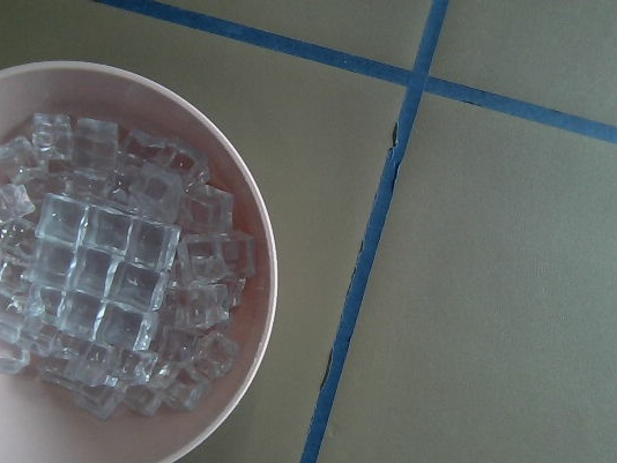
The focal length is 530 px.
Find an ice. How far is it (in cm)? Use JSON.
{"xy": [52, 139], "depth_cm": 29.0}
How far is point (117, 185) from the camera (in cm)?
29.3
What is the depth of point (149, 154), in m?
0.297
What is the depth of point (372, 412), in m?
0.342
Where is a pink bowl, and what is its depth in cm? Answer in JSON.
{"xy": [16, 427], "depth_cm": 28.9}
